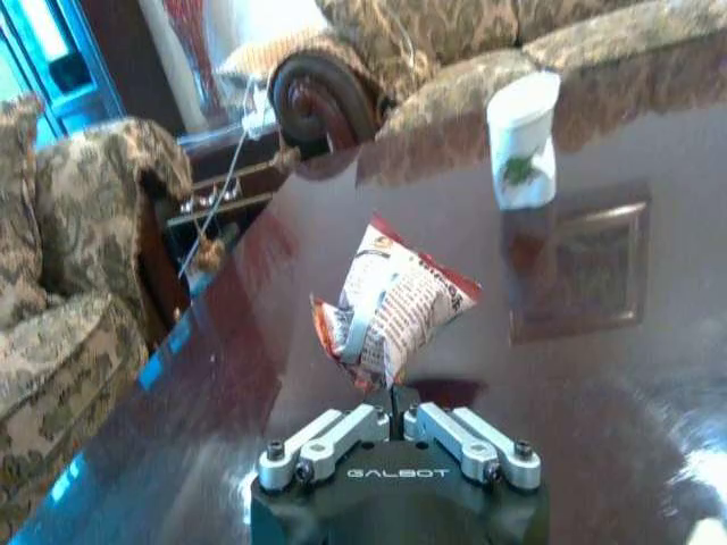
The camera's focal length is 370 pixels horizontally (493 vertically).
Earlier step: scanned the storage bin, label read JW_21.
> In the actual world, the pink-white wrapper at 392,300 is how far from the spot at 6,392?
Approx. 69.5 centimetres
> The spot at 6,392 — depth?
Approx. 57.0 centimetres
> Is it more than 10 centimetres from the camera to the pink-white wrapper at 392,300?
Yes
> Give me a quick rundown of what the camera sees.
A gripper is holding a crumpled printed packet over a dark, glossy tabletop, with a white container standing further back. Patterned sofas surround the table, and there's a bright blue-framed opening at the upper left.
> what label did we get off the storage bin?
JW_21
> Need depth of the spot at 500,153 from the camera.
Approx. 34.8 centimetres
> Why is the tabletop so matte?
It isn't matte, it's glossy and shows clear reflections.
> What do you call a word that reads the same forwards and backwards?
A palindrome
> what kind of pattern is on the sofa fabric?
Dark leafy or floral-looking motifs on beige
